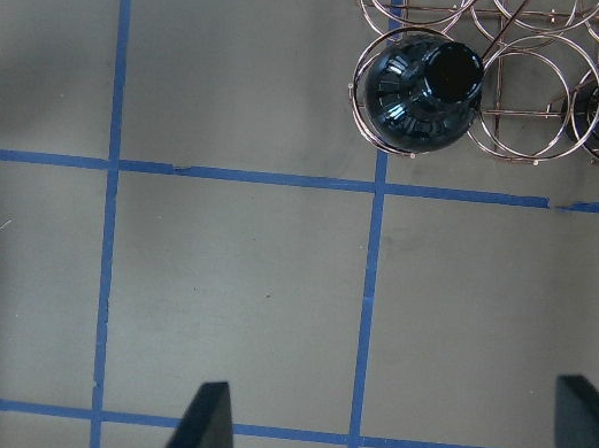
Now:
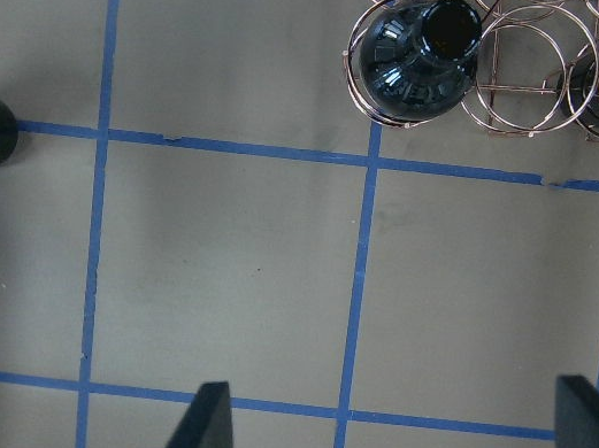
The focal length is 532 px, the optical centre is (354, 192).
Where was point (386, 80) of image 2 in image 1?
[391, 115]
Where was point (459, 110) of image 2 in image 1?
[464, 138]
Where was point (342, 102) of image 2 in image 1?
[348, 130]
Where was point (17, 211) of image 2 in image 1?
[30, 242]
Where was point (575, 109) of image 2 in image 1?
[580, 136]
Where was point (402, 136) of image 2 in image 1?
[409, 162]
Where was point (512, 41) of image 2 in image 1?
[515, 67]
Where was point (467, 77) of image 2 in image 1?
[471, 109]
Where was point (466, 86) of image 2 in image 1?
[470, 118]
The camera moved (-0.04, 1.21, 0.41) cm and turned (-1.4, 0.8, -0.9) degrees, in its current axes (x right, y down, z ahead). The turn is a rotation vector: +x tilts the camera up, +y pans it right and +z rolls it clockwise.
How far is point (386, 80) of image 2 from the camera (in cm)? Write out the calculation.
In image 1: (391, 115)
Lens distortion: small
Without the rotation = (391, 115) rotated by (1.4, -0.8, 0.9) degrees = (385, 102)
Disparity in y = 102 - 80 = 22 px
Pixels from centre = 102 - 192 = -90 px
Depth = (focal length · move down - pixels from centre · move ahead) / disparity = (532 · 1.21 - (-90) · 0.41) / 22 = (643.72 - (-36.9)) / 22 = 680.62 / 22 = 30.9 cm
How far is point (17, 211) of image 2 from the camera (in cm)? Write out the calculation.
In image 1: (30, 242)
Lens distortion: small
Without the rotation = (30, 242) rotated by (1.4, -0.8, 0.9) degrees = (20, 224)
Disparity in y = 224 - 211 = 13 px
Pixels from centre = 224 - 192 = 32 px
Depth = (focal length · move down - pixels from centre · move ahead) / disparity = (532 · 1.21 - 32 · 0.41) / 13 = (643.72 - 13.12) / 13 = 630.6 / 13 = 48.5 cm
